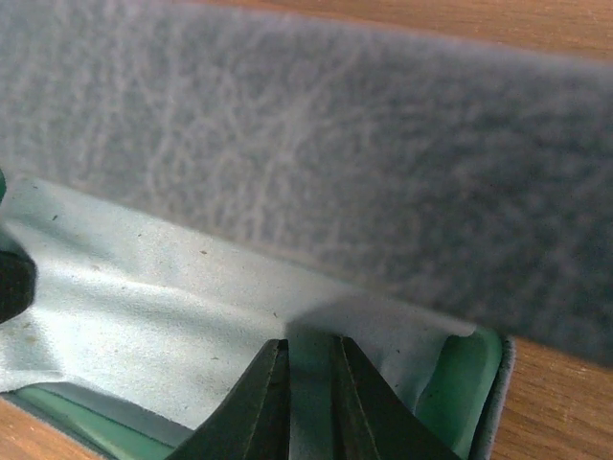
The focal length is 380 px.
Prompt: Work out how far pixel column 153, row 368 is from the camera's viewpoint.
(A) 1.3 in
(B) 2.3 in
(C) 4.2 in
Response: (C)

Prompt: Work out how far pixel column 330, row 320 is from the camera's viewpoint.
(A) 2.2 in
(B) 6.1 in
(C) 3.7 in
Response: (C)

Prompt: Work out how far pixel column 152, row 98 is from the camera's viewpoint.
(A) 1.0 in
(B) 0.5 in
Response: (A)

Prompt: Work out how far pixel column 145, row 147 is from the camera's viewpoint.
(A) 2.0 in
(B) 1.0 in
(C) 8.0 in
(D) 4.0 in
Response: (B)

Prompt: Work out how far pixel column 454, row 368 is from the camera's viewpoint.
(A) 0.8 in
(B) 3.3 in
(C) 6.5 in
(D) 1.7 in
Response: (B)

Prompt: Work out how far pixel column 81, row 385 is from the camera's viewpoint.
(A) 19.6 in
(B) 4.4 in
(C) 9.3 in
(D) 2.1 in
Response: (B)

